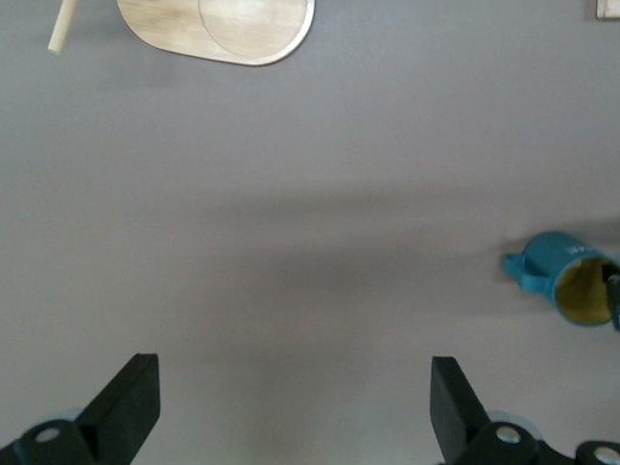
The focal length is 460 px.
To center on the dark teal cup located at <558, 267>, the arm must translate right.
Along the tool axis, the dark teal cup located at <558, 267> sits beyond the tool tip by 31.0 cm.
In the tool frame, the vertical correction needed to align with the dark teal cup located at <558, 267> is 4.6 cm down.
